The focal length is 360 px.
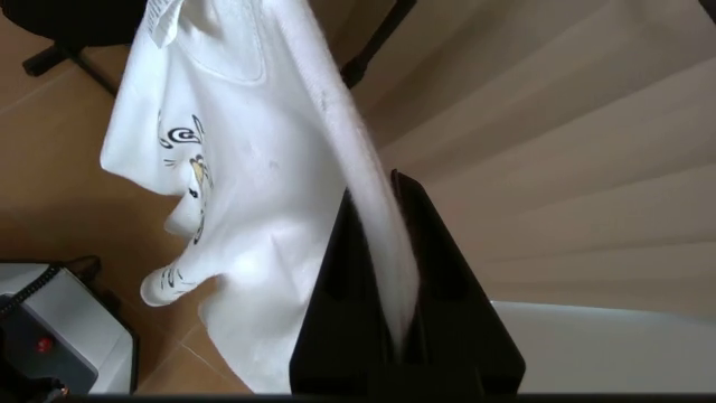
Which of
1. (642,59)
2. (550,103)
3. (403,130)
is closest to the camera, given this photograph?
(642,59)

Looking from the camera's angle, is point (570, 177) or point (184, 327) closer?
point (570, 177)

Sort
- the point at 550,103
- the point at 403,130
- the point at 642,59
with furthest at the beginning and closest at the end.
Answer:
the point at 403,130 > the point at 550,103 > the point at 642,59

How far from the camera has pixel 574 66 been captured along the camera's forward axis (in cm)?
59.6

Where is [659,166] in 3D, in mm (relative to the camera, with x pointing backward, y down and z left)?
(-633, -67, -538)

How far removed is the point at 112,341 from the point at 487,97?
98.2 centimetres

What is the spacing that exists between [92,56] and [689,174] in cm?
157.5

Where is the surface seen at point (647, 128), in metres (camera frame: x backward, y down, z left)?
(-0.598, -0.127, -0.488)

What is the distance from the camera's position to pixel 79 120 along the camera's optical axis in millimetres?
1085

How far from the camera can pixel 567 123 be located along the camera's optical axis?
0.68 metres

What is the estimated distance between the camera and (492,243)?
1.16 meters

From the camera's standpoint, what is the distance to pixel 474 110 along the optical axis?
0.80 metres

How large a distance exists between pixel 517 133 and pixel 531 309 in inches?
30.54

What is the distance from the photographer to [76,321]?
2.547ft

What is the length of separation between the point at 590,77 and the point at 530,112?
132 mm

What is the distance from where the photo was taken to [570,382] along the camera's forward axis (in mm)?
971

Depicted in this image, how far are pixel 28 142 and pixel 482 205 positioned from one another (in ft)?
4.31

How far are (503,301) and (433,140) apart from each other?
32.10 inches

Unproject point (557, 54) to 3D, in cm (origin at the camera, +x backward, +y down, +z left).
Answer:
(-59.6, -24.9, -33.6)

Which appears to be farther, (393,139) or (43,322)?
(393,139)

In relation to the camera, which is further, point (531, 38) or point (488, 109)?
point (488, 109)

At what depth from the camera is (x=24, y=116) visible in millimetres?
1023

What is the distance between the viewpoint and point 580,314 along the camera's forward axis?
1.11m
